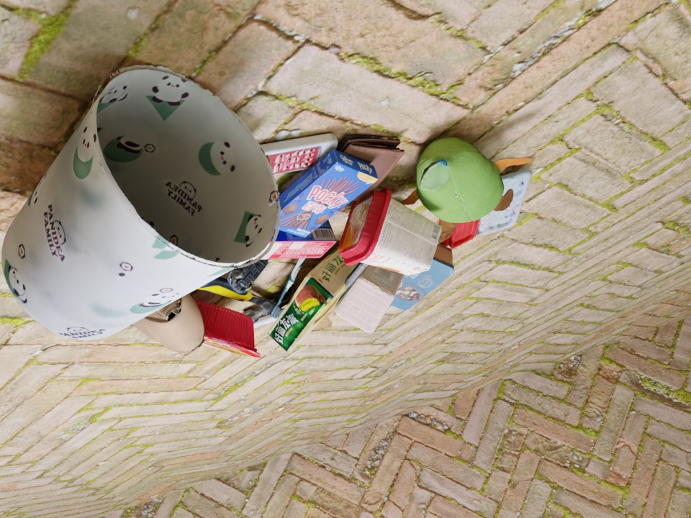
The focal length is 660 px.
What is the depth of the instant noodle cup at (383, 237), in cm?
102.8
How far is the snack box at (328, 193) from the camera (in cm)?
93.8
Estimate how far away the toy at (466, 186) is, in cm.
103.5
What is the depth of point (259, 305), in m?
1.15
